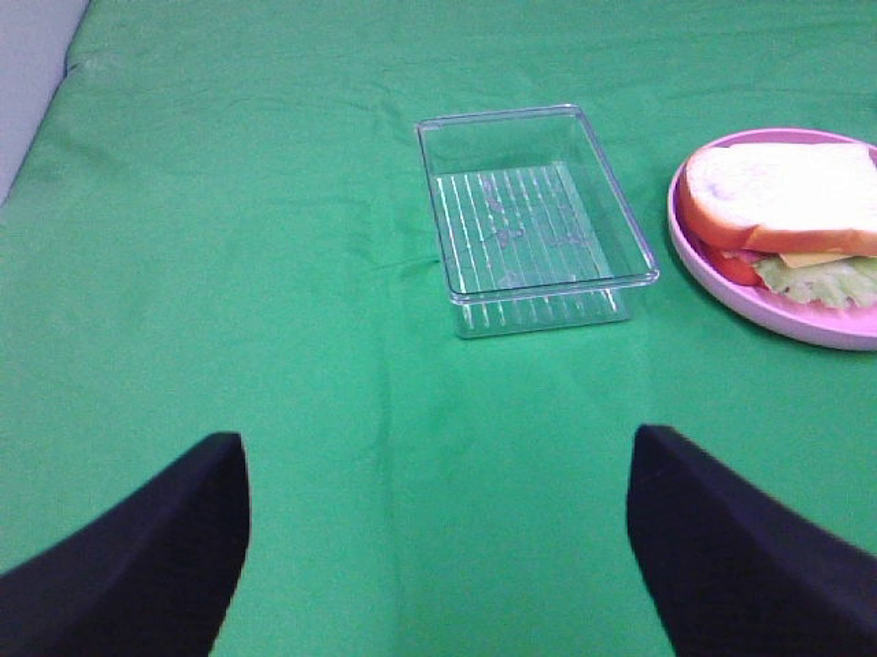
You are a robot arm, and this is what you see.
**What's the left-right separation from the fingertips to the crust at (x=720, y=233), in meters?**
That's 0.193 meters right.

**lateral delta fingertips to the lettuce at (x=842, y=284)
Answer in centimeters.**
Best guess: 27.1 centimeters right.

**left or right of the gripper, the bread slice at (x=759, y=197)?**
Going by the photo, right.

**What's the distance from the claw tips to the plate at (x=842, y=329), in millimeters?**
roughly 386 millimeters

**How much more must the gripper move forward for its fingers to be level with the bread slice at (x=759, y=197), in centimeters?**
Something like 34.5 centimeters.

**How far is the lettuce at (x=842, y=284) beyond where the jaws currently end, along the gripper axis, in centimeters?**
The lettuce at (x=842, y=284) is 31.6 centimeters ahead.

